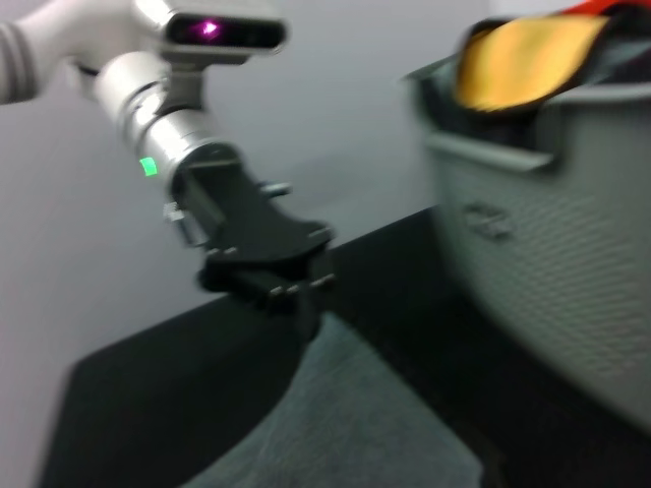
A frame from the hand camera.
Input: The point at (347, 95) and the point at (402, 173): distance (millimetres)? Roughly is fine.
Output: It's about 128 mm.
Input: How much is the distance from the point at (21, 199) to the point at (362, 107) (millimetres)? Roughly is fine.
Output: About 414 mm, straight-line.
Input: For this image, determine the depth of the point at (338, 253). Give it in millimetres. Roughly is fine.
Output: Roughly 789 mm.
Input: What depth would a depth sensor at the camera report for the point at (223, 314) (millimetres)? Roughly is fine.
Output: The camera is 756 mm from the point at (223, 314).
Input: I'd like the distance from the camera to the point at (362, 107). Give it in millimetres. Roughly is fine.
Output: The depth is 783 mm.
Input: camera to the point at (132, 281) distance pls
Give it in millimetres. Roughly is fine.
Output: 752 mm.
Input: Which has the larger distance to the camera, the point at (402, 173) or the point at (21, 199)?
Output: That's the point at (402, 173).
